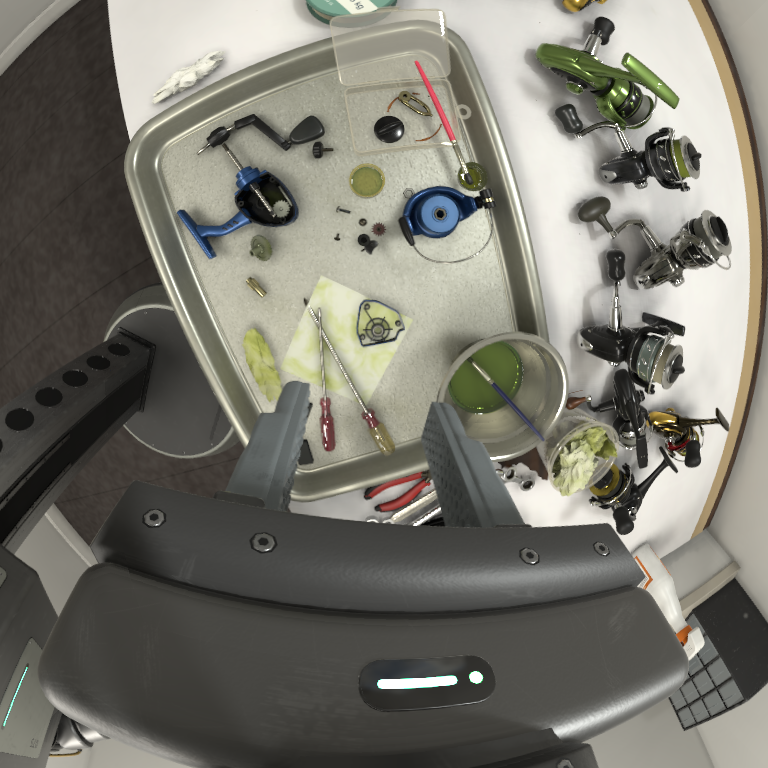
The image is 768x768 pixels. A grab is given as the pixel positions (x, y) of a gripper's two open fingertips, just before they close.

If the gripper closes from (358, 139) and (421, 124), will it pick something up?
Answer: Yes

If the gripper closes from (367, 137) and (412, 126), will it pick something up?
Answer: Yes

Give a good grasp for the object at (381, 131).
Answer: [[363, 137], [416, 125]]

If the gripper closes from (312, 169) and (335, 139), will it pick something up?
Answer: Yes

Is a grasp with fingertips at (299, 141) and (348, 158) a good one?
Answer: No

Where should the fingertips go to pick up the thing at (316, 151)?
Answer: [[302, 160], [342, 143]]

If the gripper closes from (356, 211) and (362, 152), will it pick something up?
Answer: Yes

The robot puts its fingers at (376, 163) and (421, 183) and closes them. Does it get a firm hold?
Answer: No

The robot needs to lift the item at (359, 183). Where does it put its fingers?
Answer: [[336, 178], [395, 186]]

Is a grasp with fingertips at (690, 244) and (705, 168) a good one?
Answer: No

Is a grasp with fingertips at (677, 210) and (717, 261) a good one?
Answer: Yes

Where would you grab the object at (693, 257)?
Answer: [[689, 275], [692, 197]]

